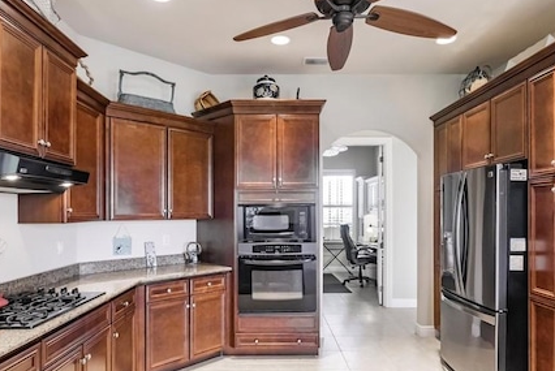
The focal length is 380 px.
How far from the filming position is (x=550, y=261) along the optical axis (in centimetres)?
250

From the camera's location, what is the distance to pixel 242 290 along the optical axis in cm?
360

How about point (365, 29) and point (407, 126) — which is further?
point (407, 126)

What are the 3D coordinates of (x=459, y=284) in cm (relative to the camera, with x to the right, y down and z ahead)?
(149, 82, 310)

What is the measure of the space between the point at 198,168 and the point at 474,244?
2528 millimetres

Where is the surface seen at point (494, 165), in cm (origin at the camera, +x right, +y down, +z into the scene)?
(155, -13, 276)

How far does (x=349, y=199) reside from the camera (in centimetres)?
869

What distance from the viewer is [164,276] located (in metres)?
3.15

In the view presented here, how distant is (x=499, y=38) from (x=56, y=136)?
3.66m

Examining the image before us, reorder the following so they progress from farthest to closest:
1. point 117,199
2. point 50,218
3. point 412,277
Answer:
point 412,277
point 117,199
point 50,218

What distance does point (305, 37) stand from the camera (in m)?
3.41

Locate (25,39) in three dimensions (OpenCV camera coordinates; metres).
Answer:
(-1.30, -0.74, 2.02)

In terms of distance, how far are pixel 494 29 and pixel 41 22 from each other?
3375 mm

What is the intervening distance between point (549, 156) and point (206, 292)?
2.86 metres

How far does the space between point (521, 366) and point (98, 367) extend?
2.90 metres

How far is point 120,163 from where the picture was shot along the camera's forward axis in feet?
10.8

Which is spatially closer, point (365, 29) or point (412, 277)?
point (365, 29)

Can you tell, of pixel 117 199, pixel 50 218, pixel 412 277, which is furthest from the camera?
pixel 412 277

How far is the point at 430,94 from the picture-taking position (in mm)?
4426

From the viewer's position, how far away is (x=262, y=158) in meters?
3.70

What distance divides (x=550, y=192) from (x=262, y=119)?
237 centimetres

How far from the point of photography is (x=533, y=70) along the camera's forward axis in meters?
2.75
